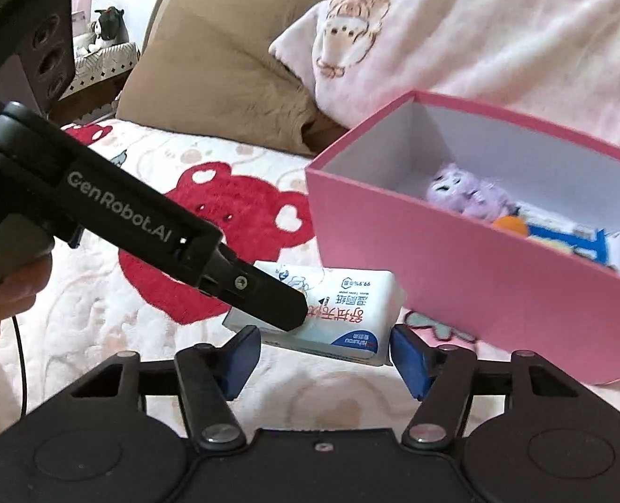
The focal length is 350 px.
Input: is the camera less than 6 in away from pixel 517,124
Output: No
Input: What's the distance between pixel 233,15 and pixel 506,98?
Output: About 18.8 in
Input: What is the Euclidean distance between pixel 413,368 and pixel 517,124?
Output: About 12.5 in
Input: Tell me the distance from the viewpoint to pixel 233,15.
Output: About 20.2 in
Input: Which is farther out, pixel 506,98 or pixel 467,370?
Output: Pixel 506,98
